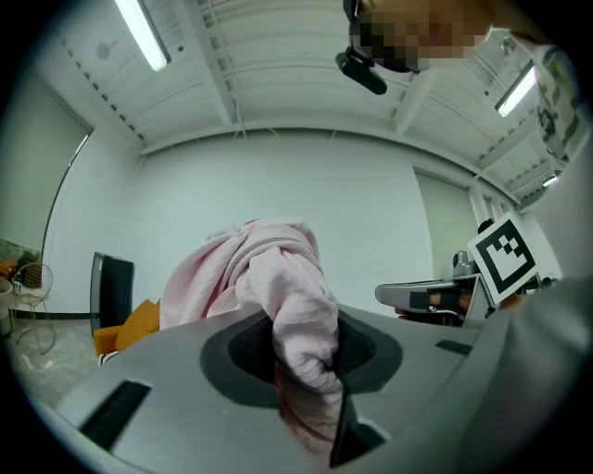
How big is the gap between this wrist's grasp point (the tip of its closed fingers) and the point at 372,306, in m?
1.152

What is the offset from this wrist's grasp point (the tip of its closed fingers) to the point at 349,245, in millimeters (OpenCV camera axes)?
(413, 33, 992)

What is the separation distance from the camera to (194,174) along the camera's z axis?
1323 mm

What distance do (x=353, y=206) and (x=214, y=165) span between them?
5.091 ft

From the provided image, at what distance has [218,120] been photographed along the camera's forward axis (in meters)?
1.297

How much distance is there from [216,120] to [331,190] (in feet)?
5.459

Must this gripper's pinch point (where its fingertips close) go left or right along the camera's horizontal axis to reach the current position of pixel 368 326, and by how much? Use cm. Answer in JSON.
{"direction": "right", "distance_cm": 3.1}

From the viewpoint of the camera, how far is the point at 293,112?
1.313 meters

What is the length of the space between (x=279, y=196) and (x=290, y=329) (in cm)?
122.9

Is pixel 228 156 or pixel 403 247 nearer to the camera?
pixel 403 247

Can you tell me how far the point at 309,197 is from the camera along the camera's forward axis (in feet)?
4.014

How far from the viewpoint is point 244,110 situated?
127.0cm

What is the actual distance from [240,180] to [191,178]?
2.153ft

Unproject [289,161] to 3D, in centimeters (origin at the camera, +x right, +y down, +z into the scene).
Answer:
(-9.0, -76.4, 134.5)

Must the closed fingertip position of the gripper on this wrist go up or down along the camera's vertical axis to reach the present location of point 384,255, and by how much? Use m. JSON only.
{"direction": "down", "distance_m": 0.117}

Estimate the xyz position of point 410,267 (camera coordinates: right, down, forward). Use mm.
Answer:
(1021, 290, 1052)

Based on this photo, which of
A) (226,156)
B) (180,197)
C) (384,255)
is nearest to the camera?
(384,255)

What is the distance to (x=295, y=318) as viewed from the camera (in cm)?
7.8

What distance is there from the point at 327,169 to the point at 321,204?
0.408 metres

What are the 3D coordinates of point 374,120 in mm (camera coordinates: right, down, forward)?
(929, -1395, 1289)

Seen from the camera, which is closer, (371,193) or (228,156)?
(371,193)

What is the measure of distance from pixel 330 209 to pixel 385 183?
72.2 cm

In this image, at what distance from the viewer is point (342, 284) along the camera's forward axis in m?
1.014

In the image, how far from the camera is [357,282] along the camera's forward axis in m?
1.018

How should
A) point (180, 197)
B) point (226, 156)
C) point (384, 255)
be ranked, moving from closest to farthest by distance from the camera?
point (384, 255) < point (180, 197) < point (226, 156)

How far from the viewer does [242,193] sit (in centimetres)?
124.0

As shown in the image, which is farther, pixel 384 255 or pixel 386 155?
pixel 386 155
